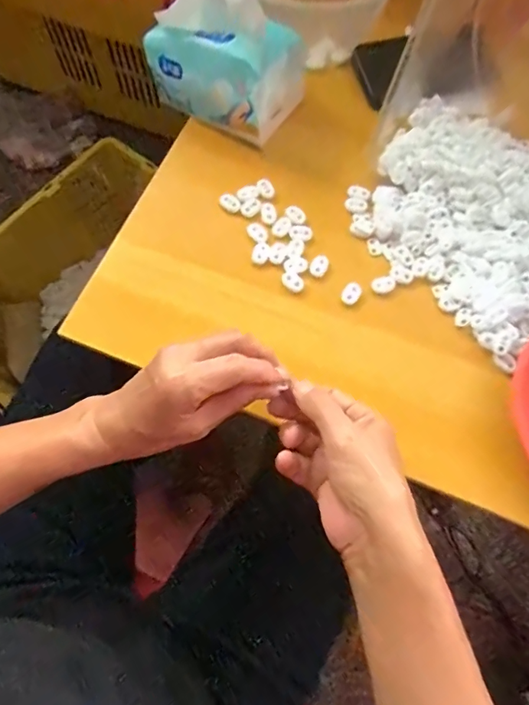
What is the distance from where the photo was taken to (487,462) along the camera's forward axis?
1.267 feet

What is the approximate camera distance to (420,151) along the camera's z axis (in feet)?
1.517

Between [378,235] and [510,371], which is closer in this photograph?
[510,371]

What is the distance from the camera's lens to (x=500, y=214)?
442mm

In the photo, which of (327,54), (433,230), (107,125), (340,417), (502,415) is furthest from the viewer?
(107,125)

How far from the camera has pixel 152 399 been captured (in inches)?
12.30

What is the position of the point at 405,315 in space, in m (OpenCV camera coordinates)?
(0.132, -0.035, 0.425)

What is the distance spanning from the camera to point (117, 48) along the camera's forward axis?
2.986 feet

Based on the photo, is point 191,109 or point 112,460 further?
point 191,109

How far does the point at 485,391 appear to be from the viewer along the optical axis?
1.316 feet

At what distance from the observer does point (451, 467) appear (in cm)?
39.1

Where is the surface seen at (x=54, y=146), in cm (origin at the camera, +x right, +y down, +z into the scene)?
(-49.6, -48.6, 107.0)

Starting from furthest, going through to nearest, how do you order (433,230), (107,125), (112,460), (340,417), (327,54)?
(107,125), (327,54), (433,230), (112,460), (340,417)

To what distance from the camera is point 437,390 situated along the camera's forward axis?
40.6 centimetres

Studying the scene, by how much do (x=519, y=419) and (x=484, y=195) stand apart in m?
0.220

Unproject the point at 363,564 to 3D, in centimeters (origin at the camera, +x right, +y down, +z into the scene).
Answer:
(6.1, 12.9, 27.6)

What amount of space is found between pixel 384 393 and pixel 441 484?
0.297ft

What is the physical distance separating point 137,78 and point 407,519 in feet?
3.546

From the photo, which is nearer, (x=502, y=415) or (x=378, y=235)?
(x=502, y=415)

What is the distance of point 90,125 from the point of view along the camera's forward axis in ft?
3.497

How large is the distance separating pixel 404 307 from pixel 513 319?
0.331ft

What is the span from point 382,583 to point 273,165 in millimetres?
391

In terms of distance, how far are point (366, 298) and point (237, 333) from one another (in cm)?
16.3
